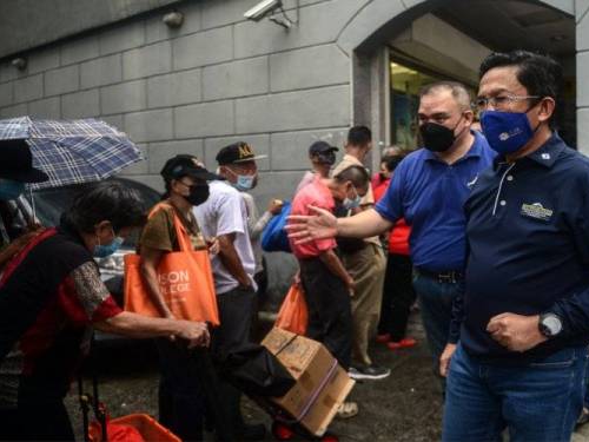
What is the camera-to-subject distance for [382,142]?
23.4ft

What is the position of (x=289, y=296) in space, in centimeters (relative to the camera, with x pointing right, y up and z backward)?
(-4, -58, -459)

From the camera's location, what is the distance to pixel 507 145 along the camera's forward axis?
2199 mm

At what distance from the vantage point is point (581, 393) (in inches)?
83.6

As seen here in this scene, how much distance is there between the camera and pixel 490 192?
2254 millimetres

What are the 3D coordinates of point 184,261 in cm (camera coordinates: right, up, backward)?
(-59, -22, -324)

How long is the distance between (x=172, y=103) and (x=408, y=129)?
3.26 metres

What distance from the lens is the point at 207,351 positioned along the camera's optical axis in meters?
3.09

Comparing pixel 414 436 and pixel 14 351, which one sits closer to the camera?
pixel 14 351

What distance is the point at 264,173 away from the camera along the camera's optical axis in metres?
7.40

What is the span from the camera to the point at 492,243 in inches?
84.8

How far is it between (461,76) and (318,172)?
5.06 meters

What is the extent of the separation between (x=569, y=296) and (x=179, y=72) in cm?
705

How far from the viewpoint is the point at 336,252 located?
494cm

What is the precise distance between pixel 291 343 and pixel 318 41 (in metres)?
4.13

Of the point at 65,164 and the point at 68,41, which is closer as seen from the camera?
the point at 65,164

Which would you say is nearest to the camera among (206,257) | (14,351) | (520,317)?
(520,317)

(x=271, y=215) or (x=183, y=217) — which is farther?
(x=271, y=215)

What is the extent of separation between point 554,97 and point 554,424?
46.6 inches

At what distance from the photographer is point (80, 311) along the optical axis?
2383mm

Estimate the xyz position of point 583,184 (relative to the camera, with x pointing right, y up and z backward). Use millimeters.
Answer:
(972, 123, -1980)

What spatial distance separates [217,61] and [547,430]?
6648mm

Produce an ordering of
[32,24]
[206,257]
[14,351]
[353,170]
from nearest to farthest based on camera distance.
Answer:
[14,351] → [206,257] → [353,170] → [32,24]
